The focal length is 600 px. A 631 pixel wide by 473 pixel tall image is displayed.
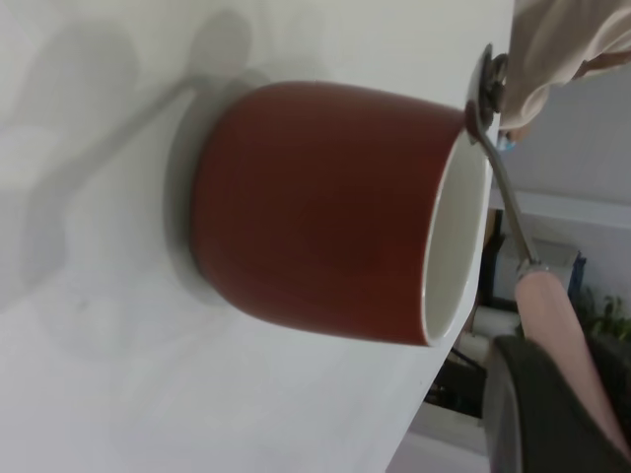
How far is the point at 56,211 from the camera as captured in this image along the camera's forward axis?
167 mm

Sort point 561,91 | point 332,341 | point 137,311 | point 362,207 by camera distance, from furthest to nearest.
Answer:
point 561,91 → point 332,341 → point 137,311 → point 362,207

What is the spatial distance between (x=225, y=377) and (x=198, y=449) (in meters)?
0.031

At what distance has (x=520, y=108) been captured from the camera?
3.806ft

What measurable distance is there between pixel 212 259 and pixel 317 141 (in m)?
0.056

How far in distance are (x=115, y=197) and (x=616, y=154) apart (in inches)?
55.06

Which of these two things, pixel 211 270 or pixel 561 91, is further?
pixel 561 91

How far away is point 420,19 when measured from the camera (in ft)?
1.352

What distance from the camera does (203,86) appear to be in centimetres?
21.4

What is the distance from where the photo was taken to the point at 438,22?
0.451 m

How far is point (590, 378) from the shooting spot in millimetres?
104

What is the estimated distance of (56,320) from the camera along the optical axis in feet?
0.572

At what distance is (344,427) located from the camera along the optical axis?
1.411ft

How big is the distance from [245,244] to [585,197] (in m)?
1.388

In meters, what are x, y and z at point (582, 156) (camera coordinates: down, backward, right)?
(-0.203, -1.409, 0.601)

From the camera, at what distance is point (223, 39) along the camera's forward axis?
0.721 feet

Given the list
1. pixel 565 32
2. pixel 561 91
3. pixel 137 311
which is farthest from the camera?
pixel 561 91

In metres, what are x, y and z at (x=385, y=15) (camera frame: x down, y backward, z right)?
(-0.134, -0.355, 0.037)

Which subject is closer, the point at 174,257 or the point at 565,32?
the point at 174,257

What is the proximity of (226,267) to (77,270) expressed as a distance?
0.160 ft

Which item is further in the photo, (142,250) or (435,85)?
(435,85)

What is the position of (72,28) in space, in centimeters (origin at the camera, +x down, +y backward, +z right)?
(-5.7, -16.1, -6.6)

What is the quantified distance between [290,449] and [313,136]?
21.8cm
